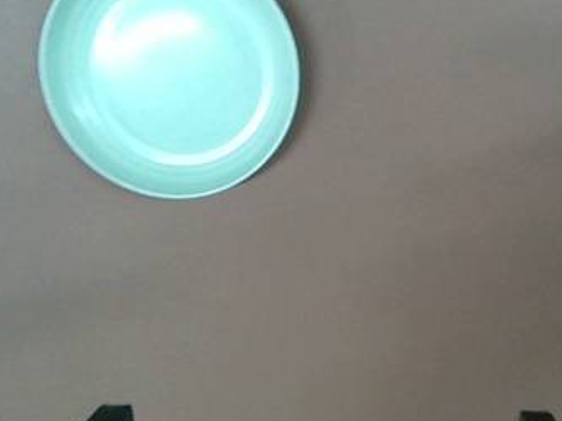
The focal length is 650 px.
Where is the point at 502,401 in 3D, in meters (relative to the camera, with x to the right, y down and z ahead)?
(0.214, 0.186, 0.610)

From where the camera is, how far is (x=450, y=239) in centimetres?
56.6

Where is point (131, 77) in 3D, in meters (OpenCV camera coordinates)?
(-0.119, -0.108, 0.544)

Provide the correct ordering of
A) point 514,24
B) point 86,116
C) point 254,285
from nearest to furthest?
point 514,24, point 86,116, point 254,285

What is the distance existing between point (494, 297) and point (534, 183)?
112mm

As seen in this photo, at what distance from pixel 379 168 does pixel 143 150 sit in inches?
7.81

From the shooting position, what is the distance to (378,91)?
0.534 meters

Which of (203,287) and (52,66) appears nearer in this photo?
(52,66)

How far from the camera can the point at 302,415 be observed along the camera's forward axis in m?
0.632

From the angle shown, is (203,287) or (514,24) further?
(203,287)

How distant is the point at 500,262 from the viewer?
0.568 metres

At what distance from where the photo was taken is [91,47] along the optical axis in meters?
0.537

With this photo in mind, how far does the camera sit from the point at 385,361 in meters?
0.607

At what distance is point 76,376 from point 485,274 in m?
0.392

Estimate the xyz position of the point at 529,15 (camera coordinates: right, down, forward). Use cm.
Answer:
(20.2, -15.9, 50.4)

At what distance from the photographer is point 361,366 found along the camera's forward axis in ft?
2.006

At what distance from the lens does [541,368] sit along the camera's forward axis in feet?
1.957

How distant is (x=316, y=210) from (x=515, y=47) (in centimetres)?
21.7

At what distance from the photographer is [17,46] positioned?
55.1cm

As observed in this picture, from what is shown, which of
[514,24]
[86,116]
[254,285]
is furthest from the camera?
[254,285]

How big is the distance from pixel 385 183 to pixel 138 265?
0.756 feet

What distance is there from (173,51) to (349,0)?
14.7cm

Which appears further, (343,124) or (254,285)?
(254,285)
